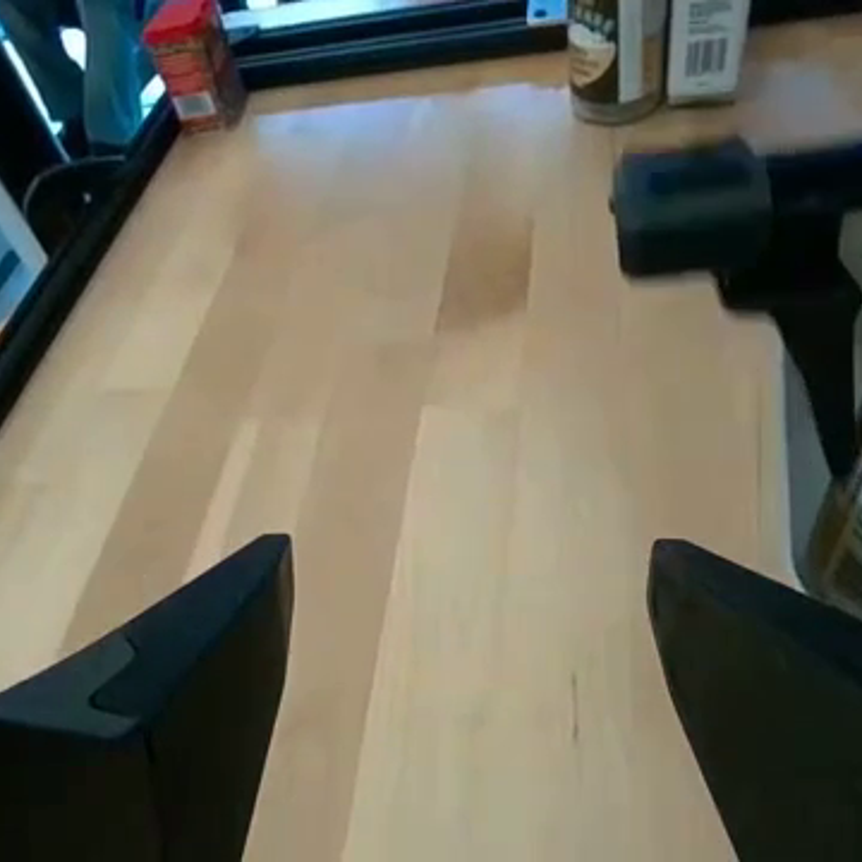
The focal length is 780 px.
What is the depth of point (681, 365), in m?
0.358
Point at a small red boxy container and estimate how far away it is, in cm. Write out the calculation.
Pixel: (190, 68)
Edge pixels: (161, 75), (229, 53)
Size in the image = sqrt((229 - 161)^2 + (75 - 53)^2) = 71 px
Real size: about 5.6 cm
Depth = focal length * real size / size in the image = 780 * 5.6 / 71 = 61.5 cm
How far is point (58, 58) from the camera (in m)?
2.376
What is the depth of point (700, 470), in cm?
32.0
